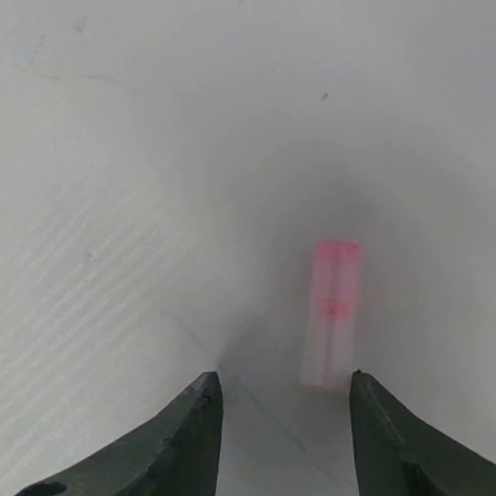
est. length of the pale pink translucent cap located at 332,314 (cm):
4.1
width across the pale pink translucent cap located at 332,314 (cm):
1.2
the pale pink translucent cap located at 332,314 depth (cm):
15.6
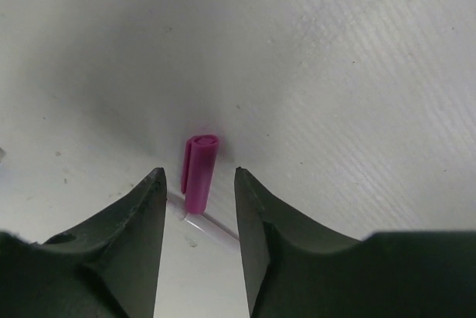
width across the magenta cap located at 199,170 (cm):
1.5
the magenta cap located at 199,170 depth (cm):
15.4
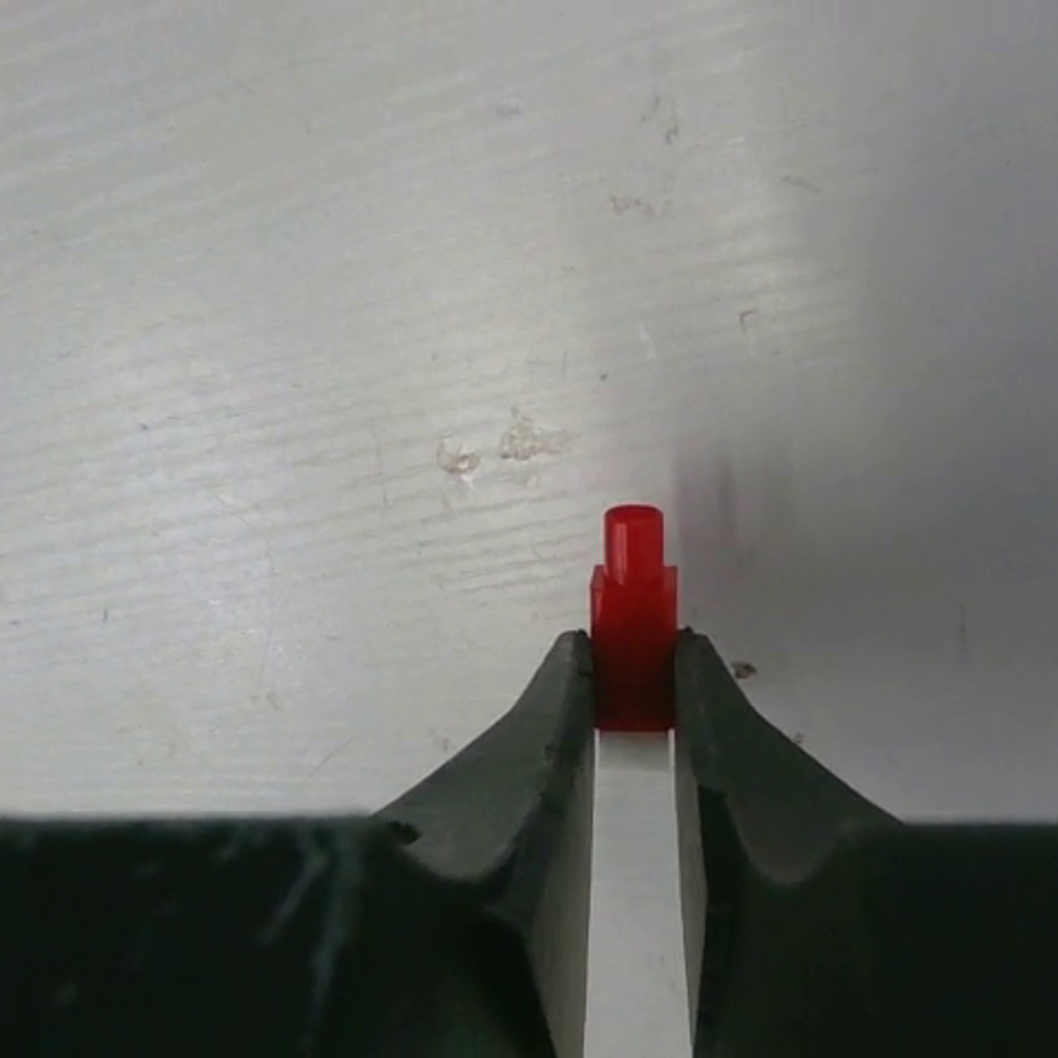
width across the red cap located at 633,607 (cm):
1.2
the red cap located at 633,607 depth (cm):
14.0
